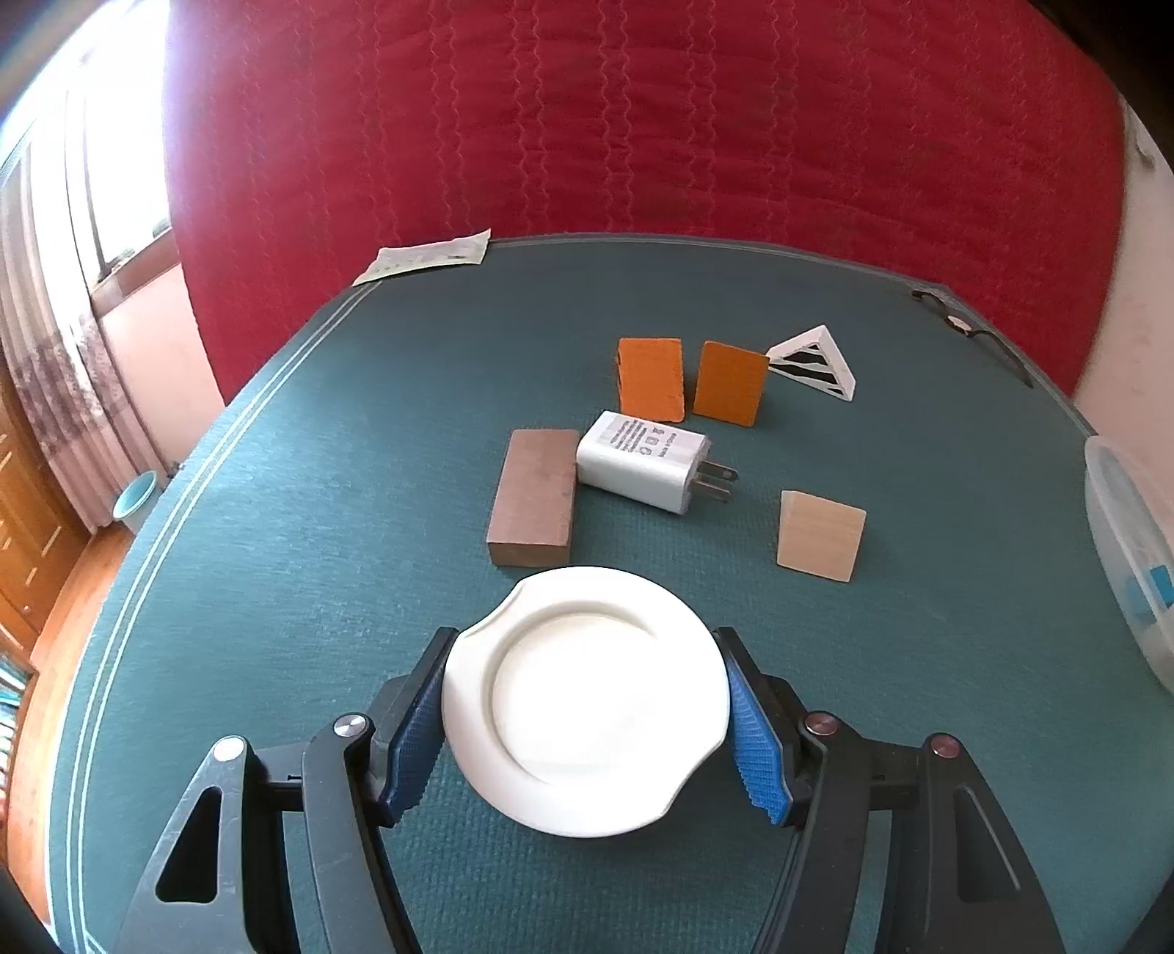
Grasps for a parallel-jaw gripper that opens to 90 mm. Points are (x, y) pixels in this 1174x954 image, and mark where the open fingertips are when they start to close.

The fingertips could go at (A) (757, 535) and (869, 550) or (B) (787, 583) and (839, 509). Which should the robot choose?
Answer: A

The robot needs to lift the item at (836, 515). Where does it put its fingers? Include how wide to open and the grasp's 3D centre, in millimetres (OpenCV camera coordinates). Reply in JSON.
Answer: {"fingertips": [[733, 517], [889, 561]], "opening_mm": 64, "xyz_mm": [82, 9, 150]}

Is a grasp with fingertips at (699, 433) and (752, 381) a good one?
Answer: Yes

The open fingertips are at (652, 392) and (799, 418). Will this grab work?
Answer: Yes

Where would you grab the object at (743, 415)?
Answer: [[652, 390], [800, 420]]

